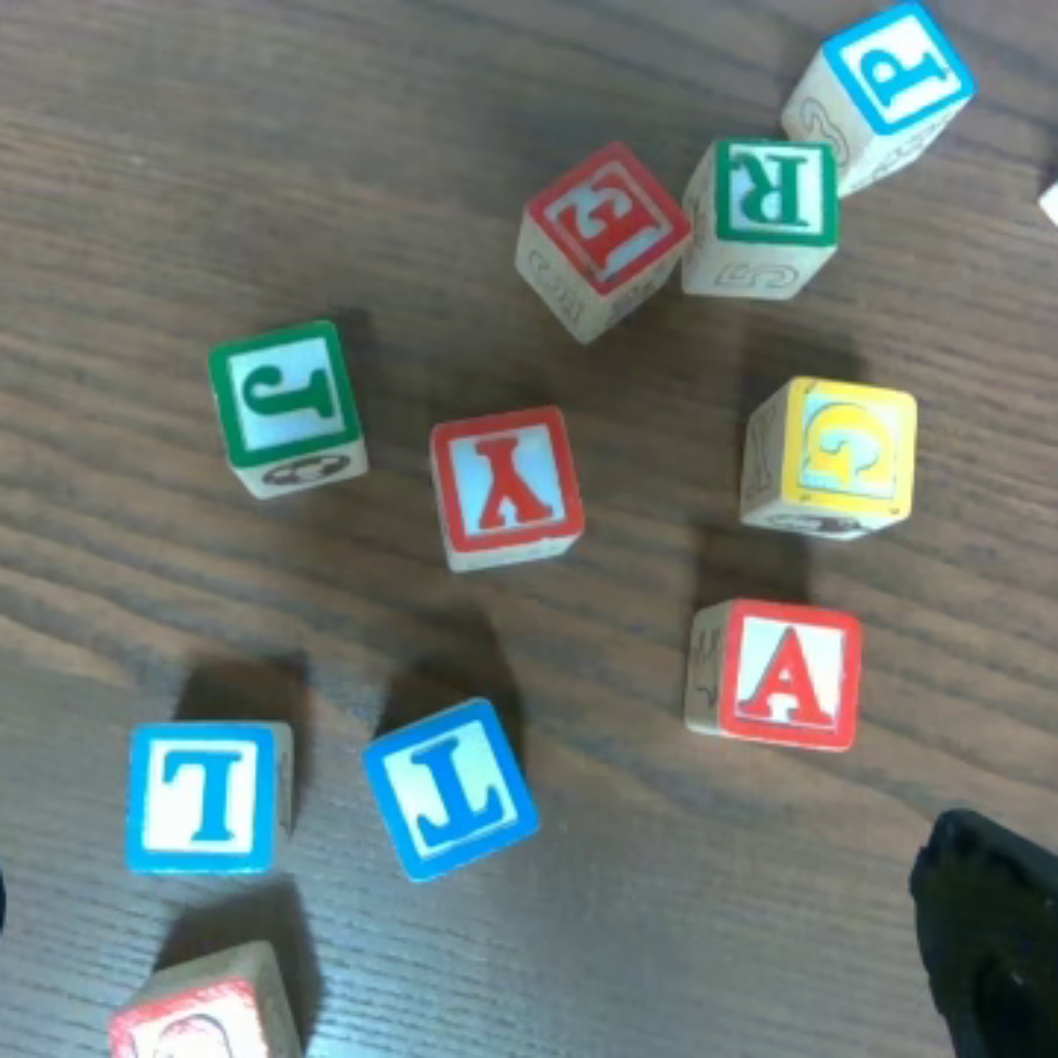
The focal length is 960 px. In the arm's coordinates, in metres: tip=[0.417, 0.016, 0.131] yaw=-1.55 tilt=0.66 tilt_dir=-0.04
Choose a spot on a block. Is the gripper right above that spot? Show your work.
Block: at (603, 239)
Going straight down, the gripper lands at: (420, 793)
Gap right in the picture ≈ 0.041 m
Gap up in the picture ≈ 0.126 m
Picture right, in the arm's axes = (cos(yaw), sin(yaw)) = (cos(-1.55), sin(-1.55)) = (0.021, -1.000)
Picture up, in the arm's axes = (-sin(yaw), cos(yaw)) = (1.000, 0.021)
Move = gap right × picture right + gap up × picture up = 0.041 × (0.021, -1.000) + 0.126 × (1.000, 0.021) = (0.127, -0.038) m
Goal = tip + move = (0.417, 0.016) + (0.127, -0.038) = (0.544, -0.022) m
Length of the move = √(0.127² + (-0.038)²) = 0.133 m
Lined up (within 0.02 m)? 0.133 ≥ 0.02, so no
